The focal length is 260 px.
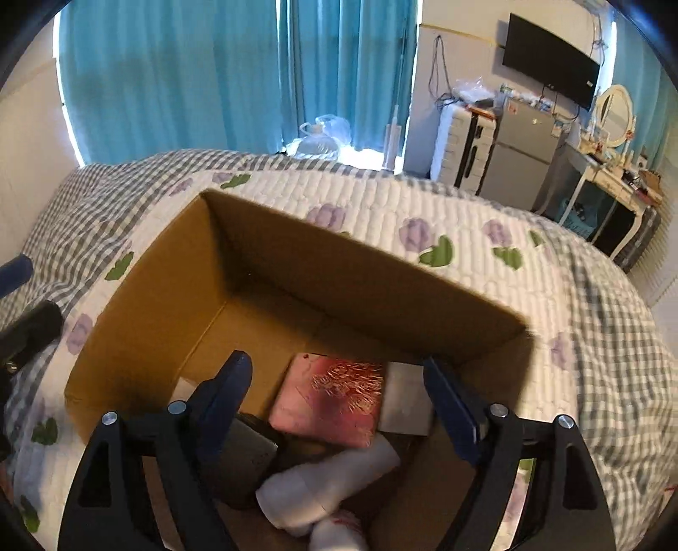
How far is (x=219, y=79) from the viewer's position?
92.9 centimetres

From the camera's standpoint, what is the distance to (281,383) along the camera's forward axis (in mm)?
195

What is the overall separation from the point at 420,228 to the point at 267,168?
23.8cm

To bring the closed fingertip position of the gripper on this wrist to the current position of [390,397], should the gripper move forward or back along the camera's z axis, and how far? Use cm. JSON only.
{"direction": "forward", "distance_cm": 4.1}

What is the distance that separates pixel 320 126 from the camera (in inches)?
53.00

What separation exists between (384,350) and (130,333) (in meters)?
0.19

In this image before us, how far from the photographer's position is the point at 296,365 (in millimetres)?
193

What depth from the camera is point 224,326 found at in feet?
0.72

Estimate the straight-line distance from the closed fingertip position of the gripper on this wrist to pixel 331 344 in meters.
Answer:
0.08

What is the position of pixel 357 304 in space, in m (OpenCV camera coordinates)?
(0.013, 0.013, 0.180)

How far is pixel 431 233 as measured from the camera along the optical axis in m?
0.27

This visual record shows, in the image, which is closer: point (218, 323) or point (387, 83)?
point (218, 323)

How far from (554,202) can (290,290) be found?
6.887ft

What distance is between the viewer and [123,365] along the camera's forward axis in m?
0.13

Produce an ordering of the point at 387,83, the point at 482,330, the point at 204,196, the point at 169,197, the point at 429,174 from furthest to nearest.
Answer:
the point at 429,174 → the point at 387,83 → the point at 169,197 → the point at 204,196 → the point at 482,330

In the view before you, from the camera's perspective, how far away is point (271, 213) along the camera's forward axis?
0.14 metres

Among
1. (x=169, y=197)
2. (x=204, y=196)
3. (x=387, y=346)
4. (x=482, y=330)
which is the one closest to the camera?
(x=482, y=330)

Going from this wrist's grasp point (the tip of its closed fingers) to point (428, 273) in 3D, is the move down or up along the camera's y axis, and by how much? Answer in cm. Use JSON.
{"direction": "up", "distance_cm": 4.2}

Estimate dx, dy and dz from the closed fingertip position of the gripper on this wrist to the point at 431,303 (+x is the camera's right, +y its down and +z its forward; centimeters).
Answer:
(4.9, -2.7, 0.7)

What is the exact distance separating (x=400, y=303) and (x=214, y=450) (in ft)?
0.40

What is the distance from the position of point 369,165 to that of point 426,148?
1.496ft

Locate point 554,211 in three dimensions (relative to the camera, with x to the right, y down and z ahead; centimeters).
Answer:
(162.7, -55.7, 141.2)

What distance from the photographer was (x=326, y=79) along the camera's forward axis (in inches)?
58.76

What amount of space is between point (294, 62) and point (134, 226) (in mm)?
1908

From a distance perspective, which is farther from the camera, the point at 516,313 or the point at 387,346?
the point at 387,346

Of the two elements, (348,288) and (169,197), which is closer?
(348,288)

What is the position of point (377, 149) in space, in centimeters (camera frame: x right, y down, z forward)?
(30.7, -107.0, 185.1)
